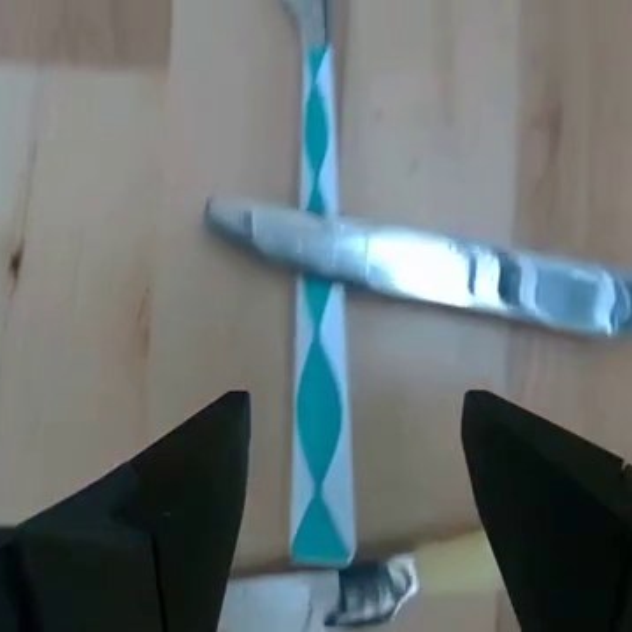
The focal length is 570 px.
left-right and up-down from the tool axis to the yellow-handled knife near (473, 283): 30 millimetres right; 17 millimetres up
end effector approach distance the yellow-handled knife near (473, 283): 33 millimetres
